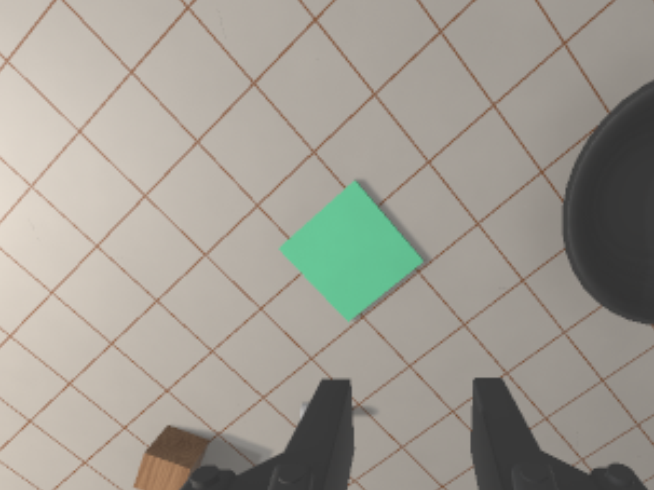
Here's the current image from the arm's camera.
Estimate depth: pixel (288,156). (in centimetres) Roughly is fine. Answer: About 29 centimeters
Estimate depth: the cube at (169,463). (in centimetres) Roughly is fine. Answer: About 32 centimeters
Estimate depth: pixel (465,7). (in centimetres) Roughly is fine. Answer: About 26 centimeters
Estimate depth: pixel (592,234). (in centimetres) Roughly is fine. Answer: About 26 centimeters
